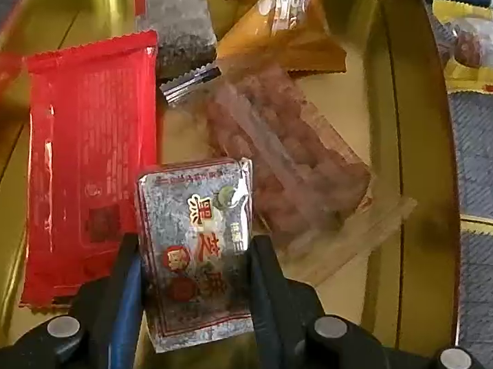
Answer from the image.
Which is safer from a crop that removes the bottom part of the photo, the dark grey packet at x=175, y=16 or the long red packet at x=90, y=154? The dark grey packet
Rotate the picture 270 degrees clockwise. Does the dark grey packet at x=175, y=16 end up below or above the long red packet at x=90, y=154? Above
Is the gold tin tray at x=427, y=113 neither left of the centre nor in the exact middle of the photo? Yes
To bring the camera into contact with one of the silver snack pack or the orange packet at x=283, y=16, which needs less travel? The silver snack pack
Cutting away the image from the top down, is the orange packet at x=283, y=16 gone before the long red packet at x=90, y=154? Yes
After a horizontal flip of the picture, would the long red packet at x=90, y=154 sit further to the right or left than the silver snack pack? Right
